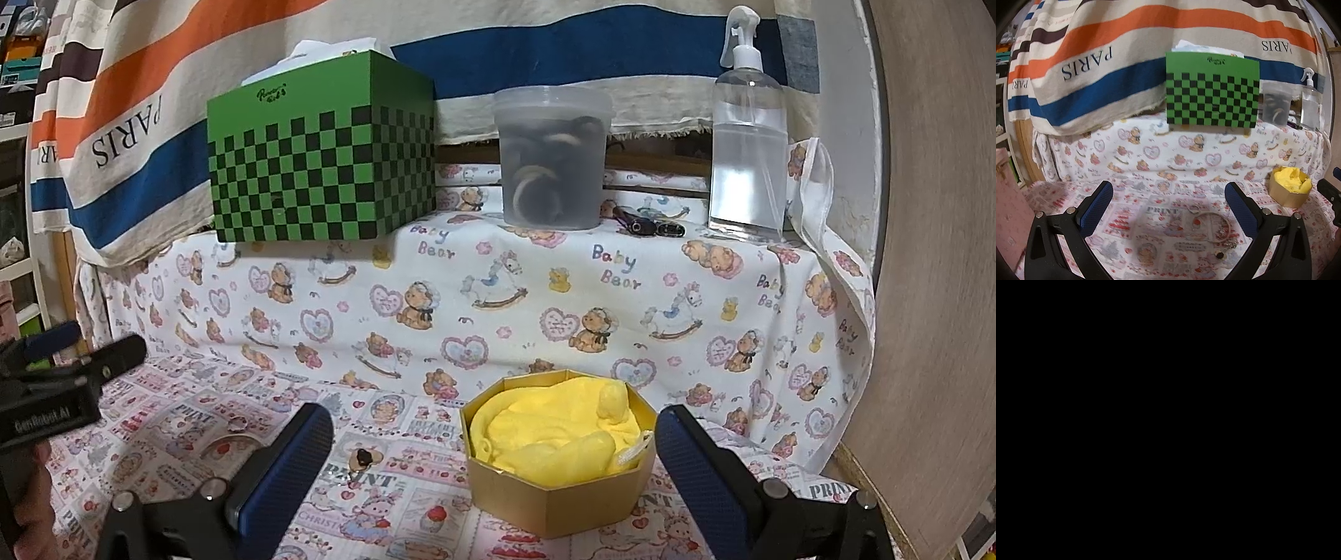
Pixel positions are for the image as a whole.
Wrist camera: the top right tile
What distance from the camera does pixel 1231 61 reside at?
0.576 ft

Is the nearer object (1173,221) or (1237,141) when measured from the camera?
(1173,221)

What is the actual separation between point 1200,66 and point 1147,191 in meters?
0.261

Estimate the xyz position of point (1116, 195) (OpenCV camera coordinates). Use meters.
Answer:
(-0.109, 0.110, 0.252)

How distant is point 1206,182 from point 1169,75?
0.240 metres

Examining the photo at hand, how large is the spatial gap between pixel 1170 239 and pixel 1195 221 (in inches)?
2.12

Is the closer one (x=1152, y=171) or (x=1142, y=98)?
(x=1142, y=98)

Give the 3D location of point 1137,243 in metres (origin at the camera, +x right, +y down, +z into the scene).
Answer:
(-0.043, 0.144, 0.147)

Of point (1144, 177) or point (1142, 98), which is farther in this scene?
point (1144, 177)

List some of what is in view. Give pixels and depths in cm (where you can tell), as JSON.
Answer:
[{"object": "bangle", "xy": [1213, 226]}, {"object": "ring", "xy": [1220, 255]}, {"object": "printed cloth", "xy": [1147, 248], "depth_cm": 14.1}]

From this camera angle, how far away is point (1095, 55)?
8.05 inches

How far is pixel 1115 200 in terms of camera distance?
236 mm

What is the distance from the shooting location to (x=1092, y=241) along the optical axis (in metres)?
0.140

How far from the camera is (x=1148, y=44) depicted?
0.709 feet

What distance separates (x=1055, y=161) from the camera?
0.335 metres

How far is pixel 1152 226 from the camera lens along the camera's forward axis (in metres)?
0.177

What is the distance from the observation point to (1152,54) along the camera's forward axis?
0.233 m

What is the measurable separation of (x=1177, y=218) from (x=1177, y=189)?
8.1 cm
